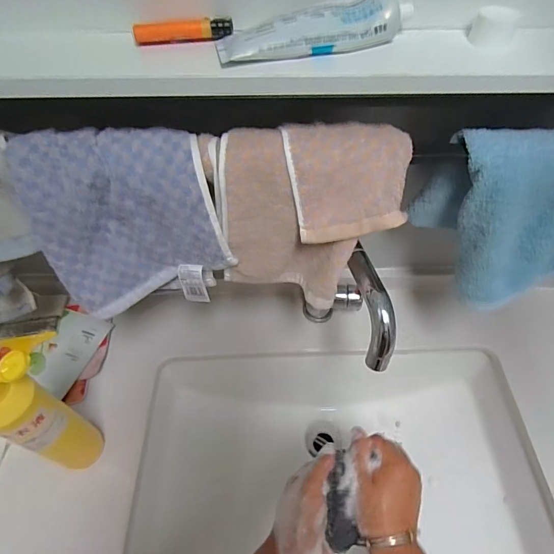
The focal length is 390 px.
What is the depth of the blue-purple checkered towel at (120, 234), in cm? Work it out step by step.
Opposite edges: (49, 130), (110, 318)
Actual size ≈ 19.5 cm
Size in the image = √((110 − 49)² + (318 − 130)²) = 198 px
Distance from the camera = focal length × actual size ÷ size in the image = 390 × 19.5 ÷ 198 = 38.4 cm
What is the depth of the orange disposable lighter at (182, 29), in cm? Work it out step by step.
Opposite edges: (133, 34), (233, 27)
Actual size ≈ 8.3 cm
Size in the image = √((233 − 133)² + (34 − 27)²) = 100 px
Distance from the camera = focal length × actual size ÷ size in the image = 390 × 8.3 ÷ 100 = 32.4 cm
